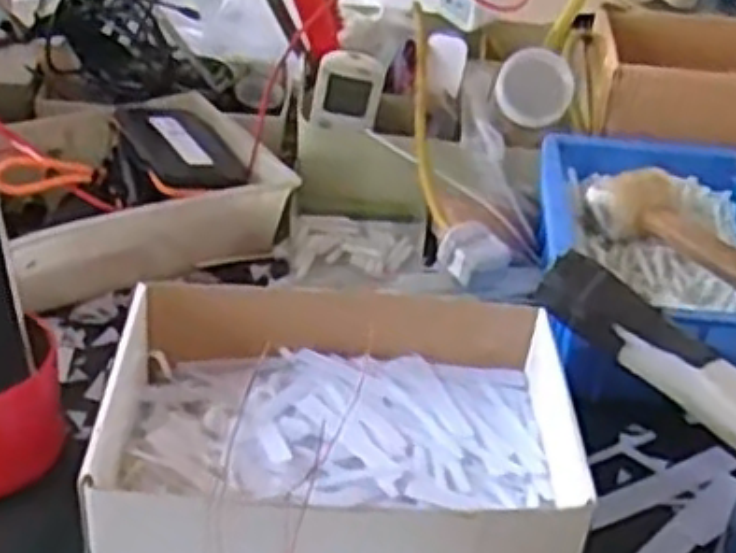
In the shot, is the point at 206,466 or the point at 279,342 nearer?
the point at 206,466

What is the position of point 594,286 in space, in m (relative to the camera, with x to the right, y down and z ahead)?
(0.128, 0.006, 0.614)

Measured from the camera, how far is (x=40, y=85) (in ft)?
3.027

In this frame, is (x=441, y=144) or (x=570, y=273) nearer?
(x=570, y=273)

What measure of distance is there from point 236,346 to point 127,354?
103 mm

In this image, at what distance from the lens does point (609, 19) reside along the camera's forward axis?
0.930m

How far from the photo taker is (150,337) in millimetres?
646

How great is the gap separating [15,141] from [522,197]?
367 mm

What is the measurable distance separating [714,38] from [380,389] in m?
0.485

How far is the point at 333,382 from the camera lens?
2.070ft

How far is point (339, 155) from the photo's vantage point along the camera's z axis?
0.862m

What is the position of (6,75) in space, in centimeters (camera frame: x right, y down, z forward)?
(-29.4, -16.3, 90.0)

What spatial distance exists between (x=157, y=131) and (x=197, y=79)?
0.138 m

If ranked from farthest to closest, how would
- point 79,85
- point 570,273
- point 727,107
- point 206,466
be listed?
point 79,85, point 727,107, point 570,273, point 206,466

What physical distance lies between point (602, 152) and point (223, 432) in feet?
1.282

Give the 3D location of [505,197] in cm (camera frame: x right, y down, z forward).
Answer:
(10.3, -5.9, 82.1)

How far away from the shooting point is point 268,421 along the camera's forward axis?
1.937 ft

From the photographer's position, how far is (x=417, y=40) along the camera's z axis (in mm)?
888

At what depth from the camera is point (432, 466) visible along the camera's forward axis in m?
0.575

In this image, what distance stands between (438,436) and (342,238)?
0.865 feet

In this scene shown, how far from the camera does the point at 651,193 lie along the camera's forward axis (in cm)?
74.8

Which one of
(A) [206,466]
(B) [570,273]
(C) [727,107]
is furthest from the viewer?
(C) [727,107]

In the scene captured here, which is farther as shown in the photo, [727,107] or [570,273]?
[727,107]
